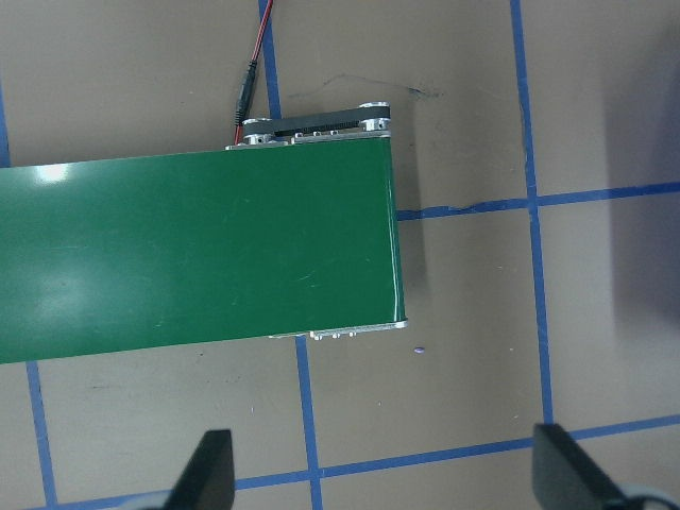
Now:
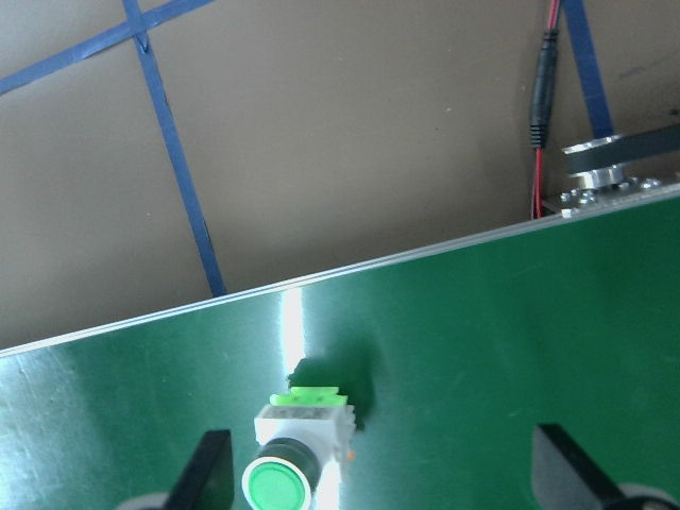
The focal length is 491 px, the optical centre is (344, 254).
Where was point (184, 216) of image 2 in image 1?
out of view
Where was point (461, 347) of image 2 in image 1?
[159, 215]
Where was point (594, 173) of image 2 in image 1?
[255, 136]
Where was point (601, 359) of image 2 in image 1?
[234, 230]
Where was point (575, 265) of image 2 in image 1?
[226, 176]
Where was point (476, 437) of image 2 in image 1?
[160, 271]
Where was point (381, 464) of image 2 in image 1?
[97, 286]
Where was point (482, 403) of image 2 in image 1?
[166, 250]
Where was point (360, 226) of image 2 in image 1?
[122, 152]
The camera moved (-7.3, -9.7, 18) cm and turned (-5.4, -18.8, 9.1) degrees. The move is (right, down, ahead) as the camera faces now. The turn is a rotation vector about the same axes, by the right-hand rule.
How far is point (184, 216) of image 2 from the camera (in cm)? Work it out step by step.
Match in image 1: out of view, so can't triangulate
Depth ≈ 31.7 cm
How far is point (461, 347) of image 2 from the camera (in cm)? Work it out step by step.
Match in image 1: (159, 215)
Lens distortion: small
Corrected for the turn = (159, 215) rotated by (5.4, 18.8, -9.1) degrees = (320, 188)
Disparity in y = 188 - 347 = -159 px
Pixels from centre = 188 - 254 = -66 px
Depth = (focal length × move down - pixels from centre × move ahead) / disparity = (491 × (-9.7) - (-66) × 18) / (-159) = (-4762.7 - (-1188)) / (-159) = -3574.7 / (-159) = 22.5 cm
